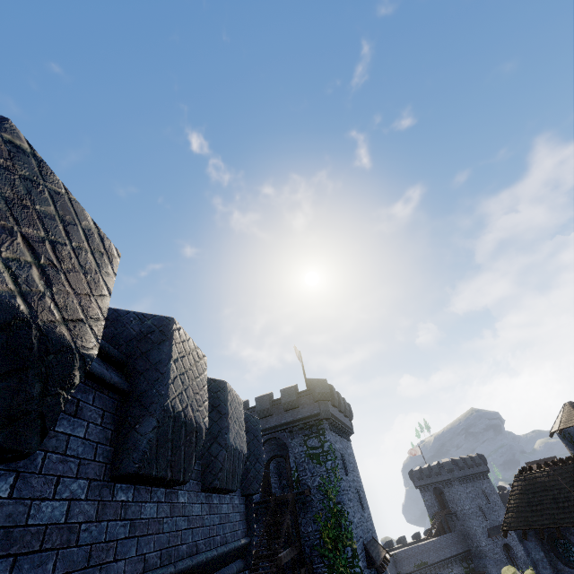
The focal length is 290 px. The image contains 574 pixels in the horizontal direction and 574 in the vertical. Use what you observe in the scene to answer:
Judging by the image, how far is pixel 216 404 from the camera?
5.59 m

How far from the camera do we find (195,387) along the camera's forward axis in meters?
4.09

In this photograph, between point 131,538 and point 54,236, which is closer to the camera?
point 54,236

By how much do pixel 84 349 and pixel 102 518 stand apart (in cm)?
174

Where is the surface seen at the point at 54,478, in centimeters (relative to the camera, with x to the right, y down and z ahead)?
(-181, 149, 224)

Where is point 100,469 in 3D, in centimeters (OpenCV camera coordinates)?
(-177, 173, 271)

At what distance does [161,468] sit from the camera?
3207 mm

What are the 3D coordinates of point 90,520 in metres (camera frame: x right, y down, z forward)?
(-1.70, 2.02, 2.48)

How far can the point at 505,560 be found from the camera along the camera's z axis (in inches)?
1879

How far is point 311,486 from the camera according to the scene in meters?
21.7

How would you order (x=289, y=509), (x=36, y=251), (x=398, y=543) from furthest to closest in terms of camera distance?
(x=398, y=543), (x=289, y=509), (x=36, y=251)

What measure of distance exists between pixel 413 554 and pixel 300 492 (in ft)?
136

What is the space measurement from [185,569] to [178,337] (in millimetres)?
2974

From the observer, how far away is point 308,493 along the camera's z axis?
68.5ft

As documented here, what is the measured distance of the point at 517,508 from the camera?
22.9 m

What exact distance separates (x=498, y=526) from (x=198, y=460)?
7238cm

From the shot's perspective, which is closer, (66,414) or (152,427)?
(66,414)

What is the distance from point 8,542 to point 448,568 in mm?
69187

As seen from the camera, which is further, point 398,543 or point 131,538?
point 398,543

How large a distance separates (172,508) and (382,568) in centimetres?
2478

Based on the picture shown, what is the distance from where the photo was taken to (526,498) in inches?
894

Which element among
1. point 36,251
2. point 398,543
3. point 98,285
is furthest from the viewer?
point 398,543

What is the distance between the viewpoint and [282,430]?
80.8 feet
